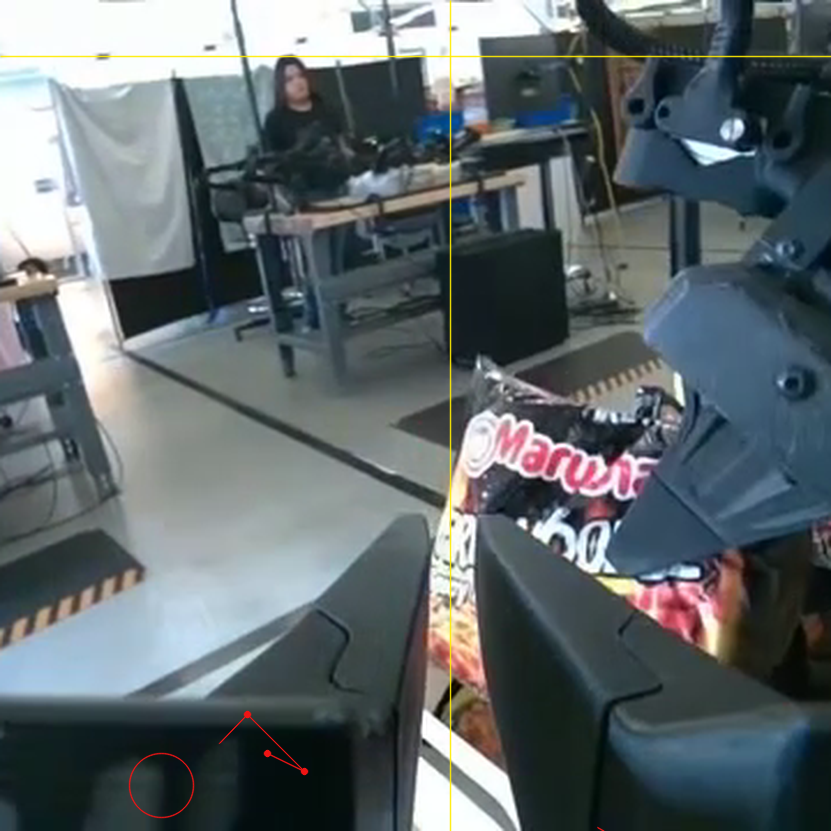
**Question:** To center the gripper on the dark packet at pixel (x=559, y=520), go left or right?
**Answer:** Right

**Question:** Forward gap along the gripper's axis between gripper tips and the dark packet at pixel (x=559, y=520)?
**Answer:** About 0.096 m

